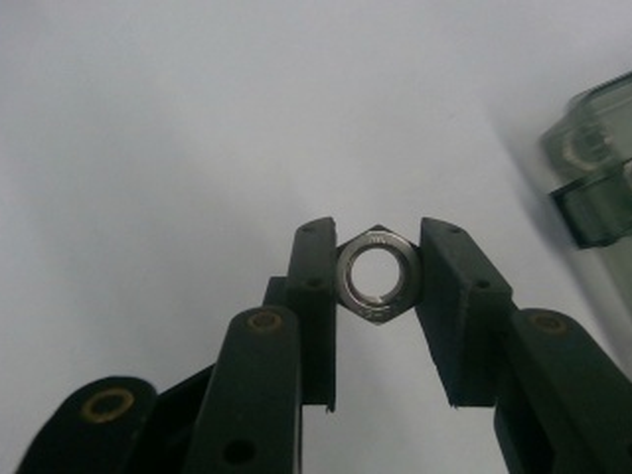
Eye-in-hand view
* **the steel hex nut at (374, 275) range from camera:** 0.181 m.
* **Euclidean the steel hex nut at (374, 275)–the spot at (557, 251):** 0.079 m.
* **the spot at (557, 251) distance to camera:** 0.177 m.
